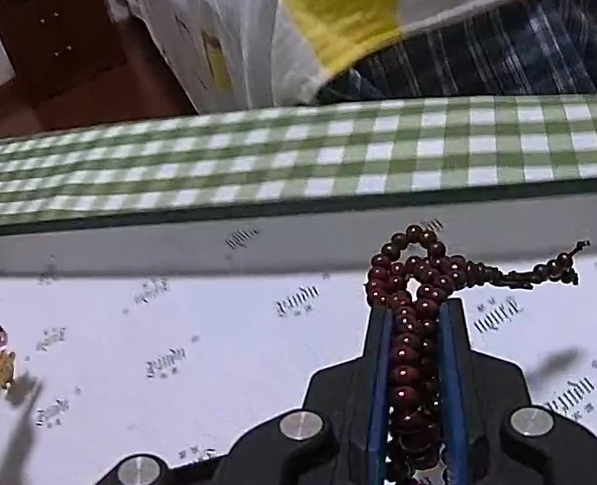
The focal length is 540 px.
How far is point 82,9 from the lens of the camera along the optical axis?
1.81 m

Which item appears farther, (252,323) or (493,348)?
(252,323)

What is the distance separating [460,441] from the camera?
7.7 centimetres

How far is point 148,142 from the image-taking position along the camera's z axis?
1.277ft

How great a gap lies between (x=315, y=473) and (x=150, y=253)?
18.0cm

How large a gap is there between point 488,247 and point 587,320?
0.157 ft

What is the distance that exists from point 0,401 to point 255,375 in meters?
0.14

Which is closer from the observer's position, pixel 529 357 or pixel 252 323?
pixel 529 357

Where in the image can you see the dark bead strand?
[410,387]

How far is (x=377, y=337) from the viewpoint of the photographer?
11.0 centimetres

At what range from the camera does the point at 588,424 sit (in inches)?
5.50

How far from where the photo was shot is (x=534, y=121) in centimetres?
28.1

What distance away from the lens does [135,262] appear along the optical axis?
0.25m

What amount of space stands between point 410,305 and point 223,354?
10.0 centimetres

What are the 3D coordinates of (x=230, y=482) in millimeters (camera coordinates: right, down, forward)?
(-11, 35, 72)

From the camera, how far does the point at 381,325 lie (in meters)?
0.11

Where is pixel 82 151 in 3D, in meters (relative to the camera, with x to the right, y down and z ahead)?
(-0.182, -0.069, 0.412)

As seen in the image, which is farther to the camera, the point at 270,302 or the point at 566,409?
the point at 270,302
